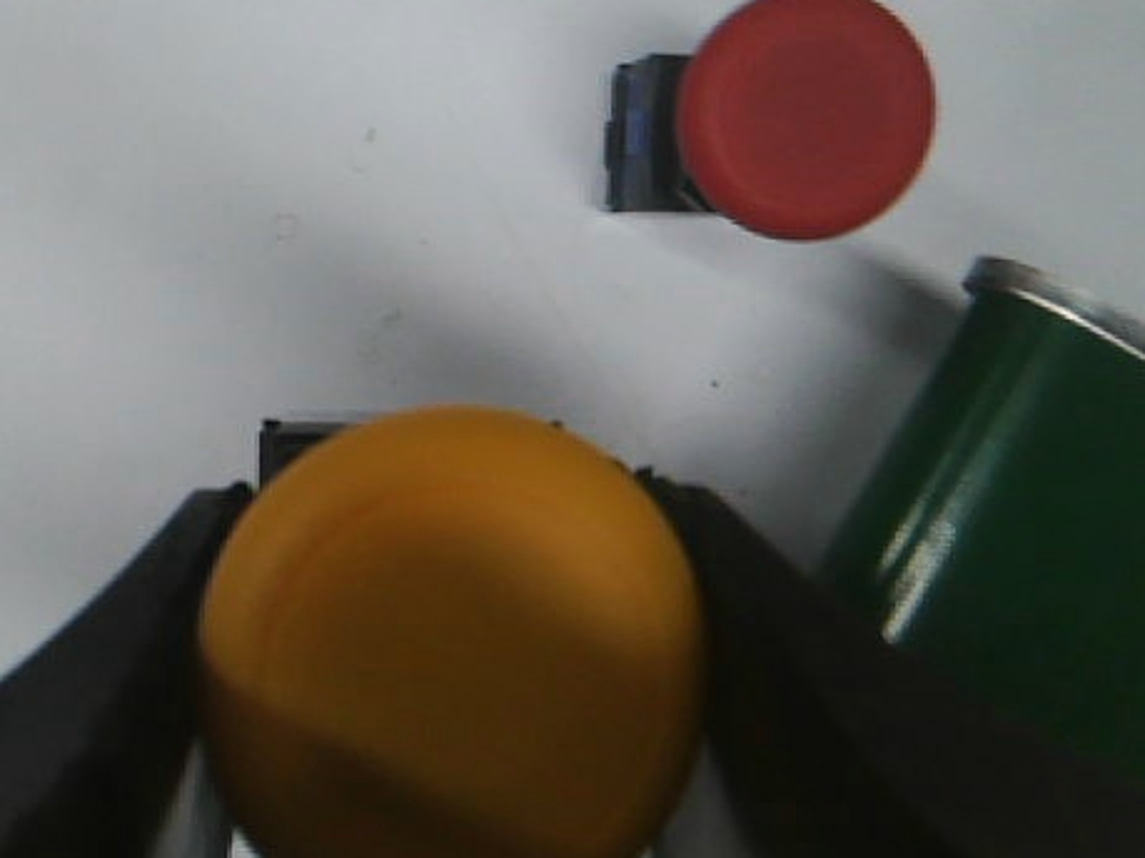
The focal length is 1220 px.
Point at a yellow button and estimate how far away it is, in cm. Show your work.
Pixel: (452, 664)
Endpoints: (203, 673), (702, 673)
Span in pixels = 702 - 203 = 499 px
Real span ≈ 4.0 cm
Distance = focal length · real span / span in pixels = 1220 · 4.0 / 499 = 9.8 cm
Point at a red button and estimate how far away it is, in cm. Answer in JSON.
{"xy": [799, 113], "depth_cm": 18.0}
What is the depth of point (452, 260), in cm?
25.3
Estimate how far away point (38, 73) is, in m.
0.248
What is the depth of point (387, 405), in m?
0.253
